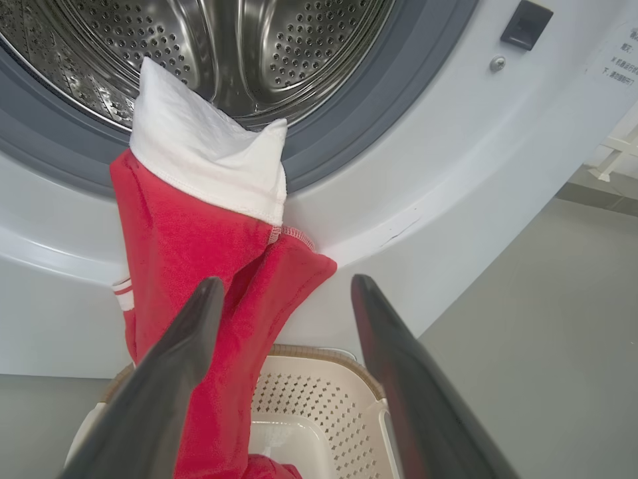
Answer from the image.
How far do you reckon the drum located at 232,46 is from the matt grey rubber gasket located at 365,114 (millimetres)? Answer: 393 millimetres
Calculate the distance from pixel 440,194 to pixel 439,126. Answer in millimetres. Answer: 53 millimetres
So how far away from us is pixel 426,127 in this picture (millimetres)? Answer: 234 millimetres
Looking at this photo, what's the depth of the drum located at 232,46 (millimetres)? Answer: 500 millimetres
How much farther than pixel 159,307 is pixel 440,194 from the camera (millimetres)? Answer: 53 millimetres
